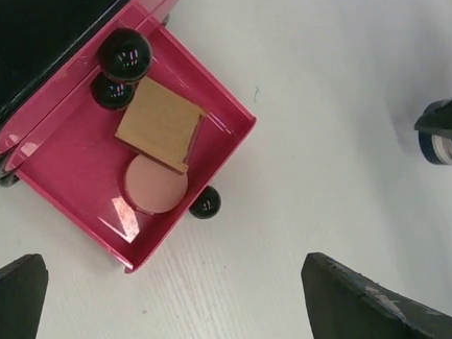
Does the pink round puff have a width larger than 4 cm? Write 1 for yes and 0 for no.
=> 1
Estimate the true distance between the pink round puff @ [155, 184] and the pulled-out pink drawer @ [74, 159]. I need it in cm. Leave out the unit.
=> 7.1
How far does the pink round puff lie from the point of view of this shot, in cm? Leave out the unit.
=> 38.2
